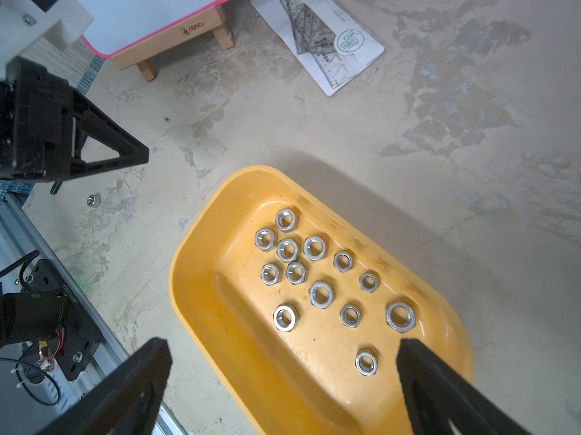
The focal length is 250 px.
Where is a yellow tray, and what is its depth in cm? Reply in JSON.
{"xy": [291, 376], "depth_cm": 24.8}
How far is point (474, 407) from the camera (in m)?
0.062
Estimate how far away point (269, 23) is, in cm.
35.4
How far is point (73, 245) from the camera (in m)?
0.415
